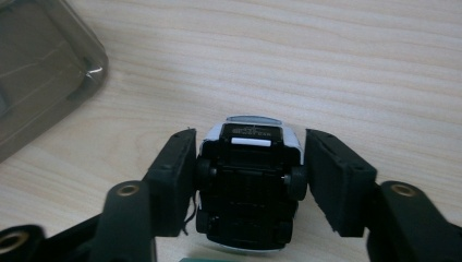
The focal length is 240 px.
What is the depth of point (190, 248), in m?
0.127
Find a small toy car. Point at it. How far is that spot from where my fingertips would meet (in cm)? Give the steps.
Where the fingertips would meet: pixel (249, 144), depth: about 11.2 cm
Small toy car: pixel (247, 180), depth: about 8.5 cm
Forward = object depth - fingertip depth = 8.5 - 11.2 = -2.7 cm
Right of the fingertips: about -0.3 cm
Down from the fingertips: about 1.1 cm
Total distance = sqrt(forward^2 + right^2 + down^2) = sqrt((-2.7)^2 + (-0.3)^2 + 1.1^2) = 2.9 cm
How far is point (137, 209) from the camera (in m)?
0.059
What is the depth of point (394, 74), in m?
0.143
